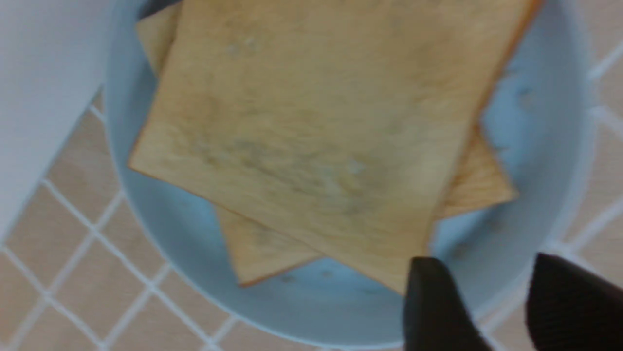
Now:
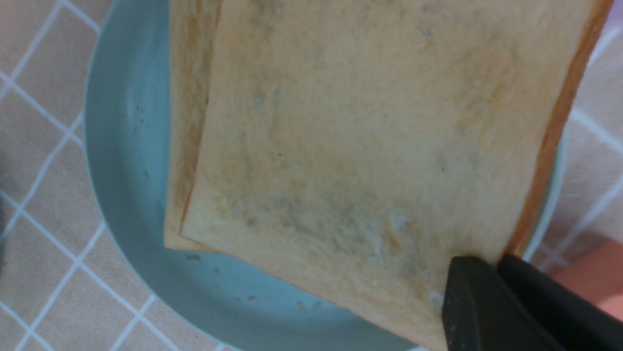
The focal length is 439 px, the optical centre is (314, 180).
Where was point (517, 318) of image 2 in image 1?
on the gripper
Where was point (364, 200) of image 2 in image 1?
moved
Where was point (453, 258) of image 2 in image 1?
moved
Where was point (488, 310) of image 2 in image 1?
on the gripper
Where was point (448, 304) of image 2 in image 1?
on the gripper
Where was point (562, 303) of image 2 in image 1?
on the gripper
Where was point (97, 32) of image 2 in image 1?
out of view
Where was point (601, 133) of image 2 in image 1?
out of view
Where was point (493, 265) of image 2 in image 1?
on the gripper
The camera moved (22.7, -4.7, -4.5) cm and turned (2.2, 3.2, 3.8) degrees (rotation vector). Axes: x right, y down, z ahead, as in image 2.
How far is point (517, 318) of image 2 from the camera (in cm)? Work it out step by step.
In image 1: it moves with the camera, so can't triangulate
Depth: about 8.9 cm
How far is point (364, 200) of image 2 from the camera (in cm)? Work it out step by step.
In image 1: it moved, so can't triangulate
Depth: about 11.9 cm
